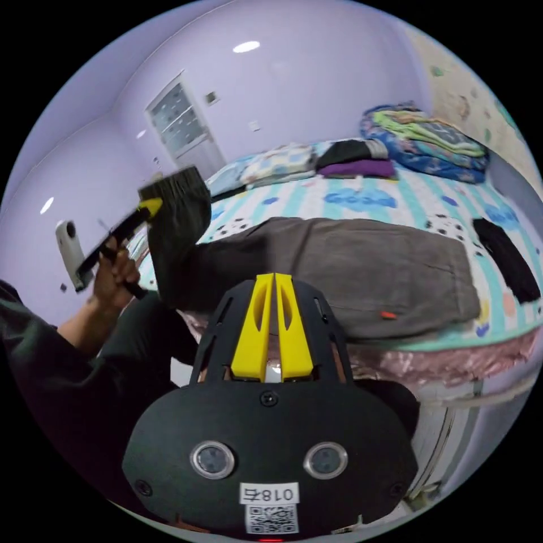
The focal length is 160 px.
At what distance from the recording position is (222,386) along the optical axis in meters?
0.048

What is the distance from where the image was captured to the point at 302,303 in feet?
0.299

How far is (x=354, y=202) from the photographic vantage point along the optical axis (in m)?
0.409

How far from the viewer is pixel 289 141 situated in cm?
115.8

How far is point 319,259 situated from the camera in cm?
25.9

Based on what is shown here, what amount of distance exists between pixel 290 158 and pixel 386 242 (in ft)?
1.921

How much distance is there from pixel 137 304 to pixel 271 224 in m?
0.471

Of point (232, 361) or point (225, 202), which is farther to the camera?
point (225, 202)

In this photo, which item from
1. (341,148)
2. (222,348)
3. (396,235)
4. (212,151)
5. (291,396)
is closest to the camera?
(291,396)

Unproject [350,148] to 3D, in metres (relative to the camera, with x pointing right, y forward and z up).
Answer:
(0.324, 0.494, 0.543)

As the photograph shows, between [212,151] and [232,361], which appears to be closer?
[232,361]

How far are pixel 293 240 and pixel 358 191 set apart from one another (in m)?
0.354

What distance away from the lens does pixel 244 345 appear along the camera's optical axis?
0.225ft

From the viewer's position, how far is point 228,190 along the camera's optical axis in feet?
2.457

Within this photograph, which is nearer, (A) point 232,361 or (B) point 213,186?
(A) point 232,361

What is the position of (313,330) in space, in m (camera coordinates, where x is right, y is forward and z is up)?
(0.020, 0.076, -0.026)

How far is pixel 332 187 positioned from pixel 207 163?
5.966 ft

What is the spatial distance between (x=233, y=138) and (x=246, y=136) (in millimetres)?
161

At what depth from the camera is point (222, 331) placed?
0.075 m

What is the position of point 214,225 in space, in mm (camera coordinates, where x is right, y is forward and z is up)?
(-246, 605, 213)

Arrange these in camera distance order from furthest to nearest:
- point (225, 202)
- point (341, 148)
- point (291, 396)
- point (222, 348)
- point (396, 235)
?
point (225, 202), point (341, 148), point (396, 235), point (222, 348), point (291, 396)

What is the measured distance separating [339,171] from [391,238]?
43.0 cm

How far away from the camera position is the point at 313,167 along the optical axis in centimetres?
57.1
